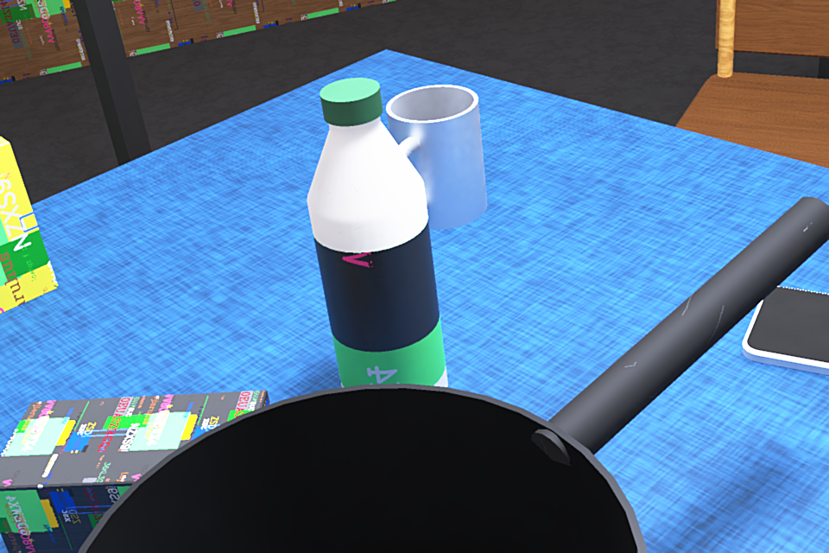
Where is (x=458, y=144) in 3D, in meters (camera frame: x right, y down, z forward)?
(0.031, -0.092, 0.757)

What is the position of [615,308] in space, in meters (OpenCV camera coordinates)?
(0.126, 0.020, 0.679)

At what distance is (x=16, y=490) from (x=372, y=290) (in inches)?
7.69

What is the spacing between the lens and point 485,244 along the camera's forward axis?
2.506 ft

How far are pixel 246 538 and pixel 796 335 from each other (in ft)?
1.11

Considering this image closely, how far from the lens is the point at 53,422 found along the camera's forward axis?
1.720 feet

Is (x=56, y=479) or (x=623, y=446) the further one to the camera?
(x=623, y=446)

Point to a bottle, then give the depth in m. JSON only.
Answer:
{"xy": [374, 246], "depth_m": 0.549}

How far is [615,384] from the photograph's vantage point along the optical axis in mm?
425

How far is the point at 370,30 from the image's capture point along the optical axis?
12.799ft

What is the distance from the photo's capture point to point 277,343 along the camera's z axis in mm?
688

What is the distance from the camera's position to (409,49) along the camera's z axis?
369.1cm

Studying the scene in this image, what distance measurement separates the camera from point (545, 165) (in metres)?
0.86

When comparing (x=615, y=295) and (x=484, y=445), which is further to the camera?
(x=615, y=295)

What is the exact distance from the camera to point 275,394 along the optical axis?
643 mm

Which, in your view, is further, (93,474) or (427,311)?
(427,311)

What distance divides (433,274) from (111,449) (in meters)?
0.19

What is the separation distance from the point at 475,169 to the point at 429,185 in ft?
0.12
